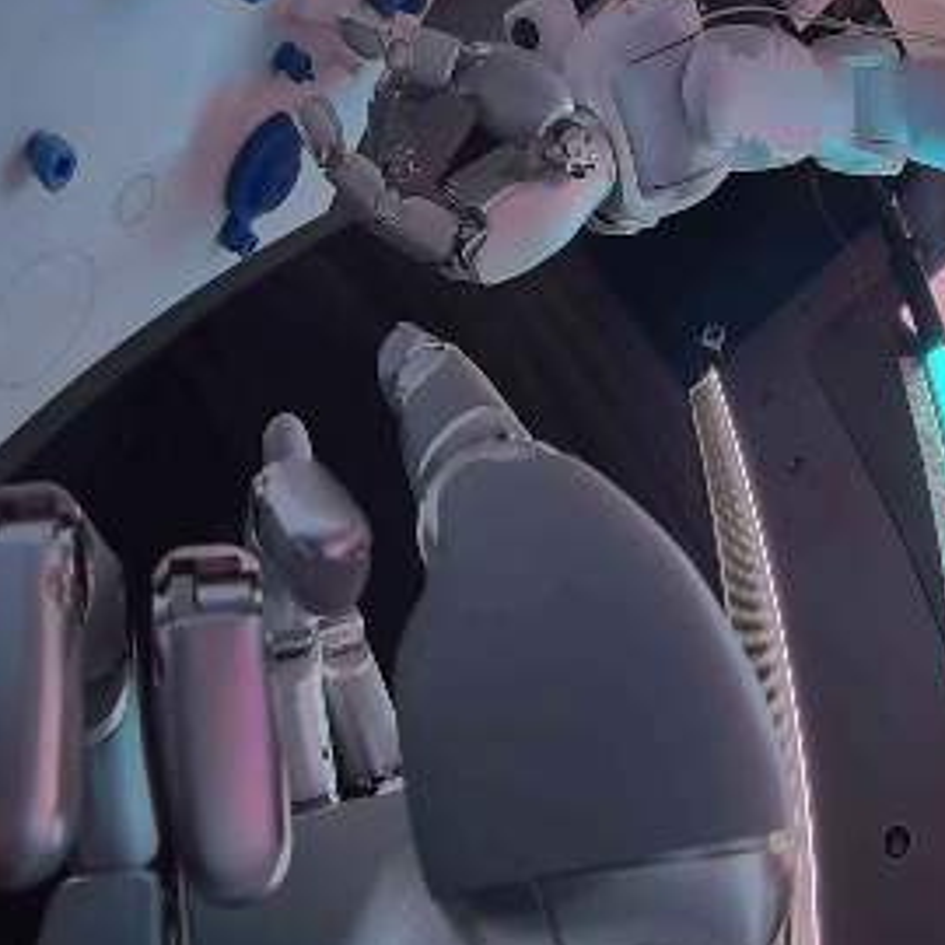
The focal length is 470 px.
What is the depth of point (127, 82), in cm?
12.9
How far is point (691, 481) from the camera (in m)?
2.434
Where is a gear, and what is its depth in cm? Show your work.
Position in the image: (260, 169)
Opposite edges: (228, 245), (290, 120)
Apparent span = √((290 - 228)² + (245 - 120)²) = 140 px
Physical span ≈ 7.5 cm
Depth = focal length × physical span / apparent span = 470 × 7.5 / 140 = 25.2 cm
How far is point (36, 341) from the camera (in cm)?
17.3
